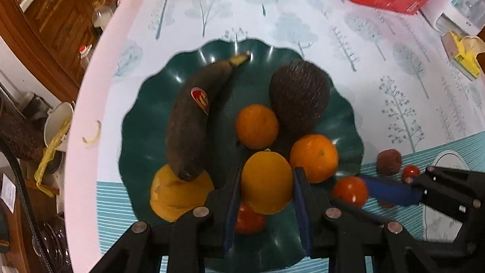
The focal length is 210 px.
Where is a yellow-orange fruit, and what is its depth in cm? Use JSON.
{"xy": [266, 185], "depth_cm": 10.0}
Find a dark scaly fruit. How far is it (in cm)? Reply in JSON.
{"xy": [298, 102], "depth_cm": 17.5}
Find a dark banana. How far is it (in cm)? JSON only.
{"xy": [194, 126], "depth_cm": 14.8}
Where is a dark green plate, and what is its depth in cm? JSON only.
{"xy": [345, 109], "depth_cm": 21.3}
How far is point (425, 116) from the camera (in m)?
0.27
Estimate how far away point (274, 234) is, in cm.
16.6
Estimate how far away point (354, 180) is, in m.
0.14
